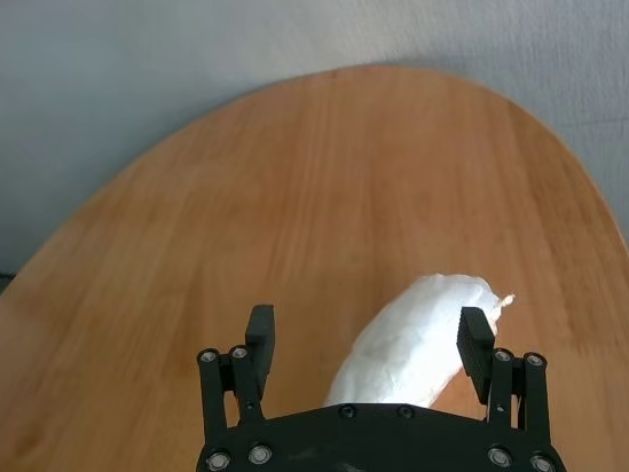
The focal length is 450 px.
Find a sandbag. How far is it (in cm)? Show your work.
Location: (417, 352)
Endpoints: (379, 313), (451, 378)
Size in the image = sqrt((451 - 379)**2 + (378 - 313)**2) = 97 px
True size ~ 4.7 cm
Depth = focal length * true size / size in the image = 450 * 4.7 / 97 = 21.8 cm
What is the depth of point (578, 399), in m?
0.206
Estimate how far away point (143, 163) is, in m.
0.559
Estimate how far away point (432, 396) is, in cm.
21.1
